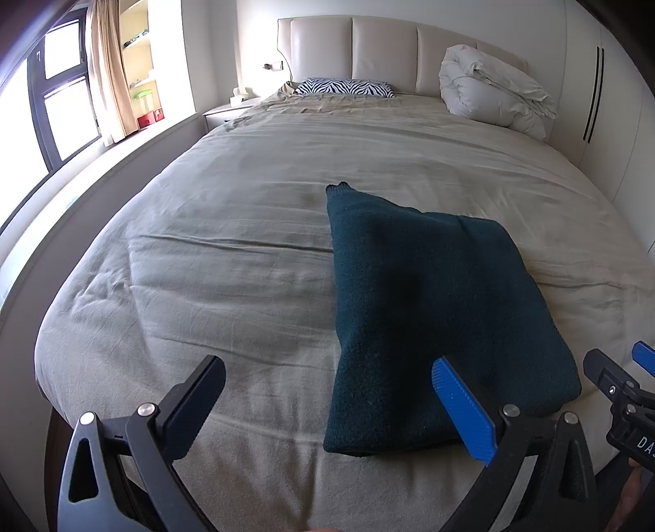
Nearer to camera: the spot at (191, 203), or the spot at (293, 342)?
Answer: It's the spot at (293, 342).
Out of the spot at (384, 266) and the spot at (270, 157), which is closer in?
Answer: The spot at (384, 266) is closer.
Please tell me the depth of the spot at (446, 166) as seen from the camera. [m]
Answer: Estimated at 0.461 metres.
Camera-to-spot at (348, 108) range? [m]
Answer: I'd say 0.881 metres.
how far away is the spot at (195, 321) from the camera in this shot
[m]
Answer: 0.235 metres, roughly.
